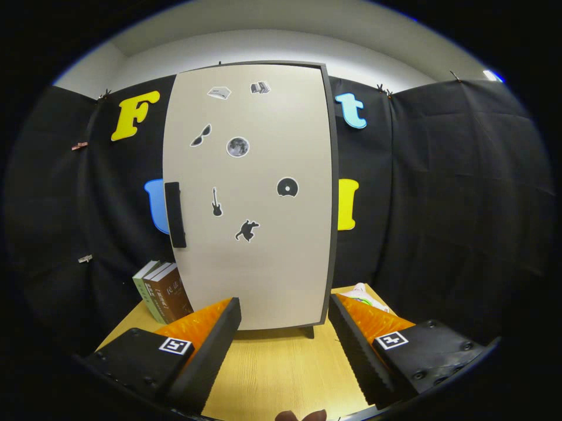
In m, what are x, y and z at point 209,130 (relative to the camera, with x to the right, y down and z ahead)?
(-0.131, -0.171, 0.307)

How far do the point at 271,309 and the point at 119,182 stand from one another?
99.4 centimetres

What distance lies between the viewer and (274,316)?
0.399 meters

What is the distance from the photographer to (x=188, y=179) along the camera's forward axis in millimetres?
319

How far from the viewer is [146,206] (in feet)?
2.552

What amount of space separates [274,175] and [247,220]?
4.15 inches

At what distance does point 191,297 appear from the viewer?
366 mm

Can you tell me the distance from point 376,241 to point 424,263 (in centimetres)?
35.6

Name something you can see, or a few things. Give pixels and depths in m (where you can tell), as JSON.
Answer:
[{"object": "wooden bench", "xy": [277, 369]}, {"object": "cabinet", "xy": [253, 192], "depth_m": 0.339}, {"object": "dark handle", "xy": [175, 214], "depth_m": 0.320}]

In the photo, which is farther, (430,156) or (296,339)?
(430,156)

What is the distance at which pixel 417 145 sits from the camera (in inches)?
32.66

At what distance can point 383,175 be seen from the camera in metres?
0.993

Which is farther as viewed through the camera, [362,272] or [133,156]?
[362,272]

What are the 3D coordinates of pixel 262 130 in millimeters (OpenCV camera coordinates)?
(-33, -167, 320)

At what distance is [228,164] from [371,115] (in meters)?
1.032

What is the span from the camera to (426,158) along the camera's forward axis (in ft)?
2.595

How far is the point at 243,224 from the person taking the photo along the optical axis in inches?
13.66

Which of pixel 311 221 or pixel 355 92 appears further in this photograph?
pixel 355 92
